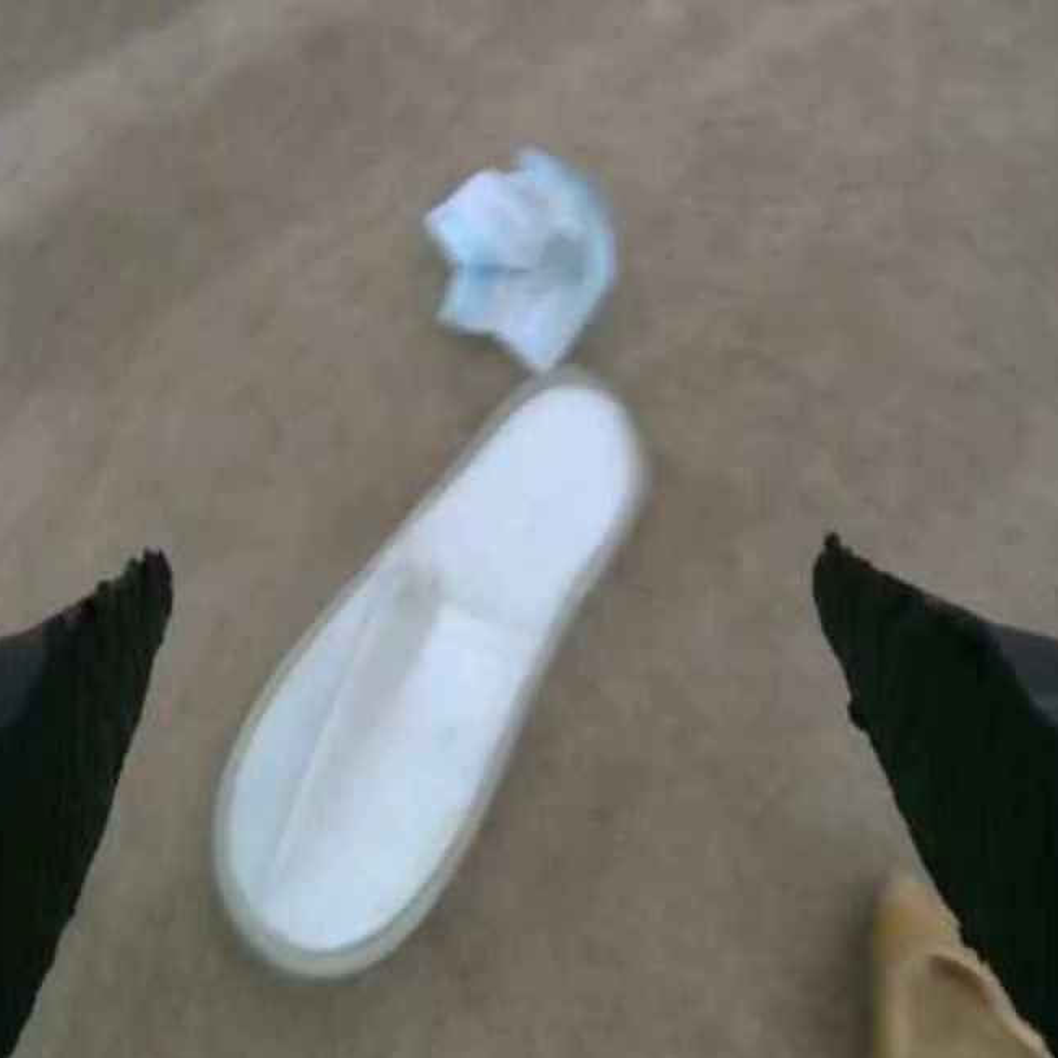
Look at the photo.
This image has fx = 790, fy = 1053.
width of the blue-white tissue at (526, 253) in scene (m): 0.114
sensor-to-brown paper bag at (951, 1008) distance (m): 0.315
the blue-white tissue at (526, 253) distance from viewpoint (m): 0.503
